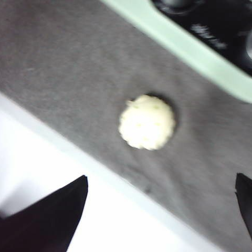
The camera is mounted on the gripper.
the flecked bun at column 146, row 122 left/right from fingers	1.5 cm to the left
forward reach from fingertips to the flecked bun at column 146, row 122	11.3 cm
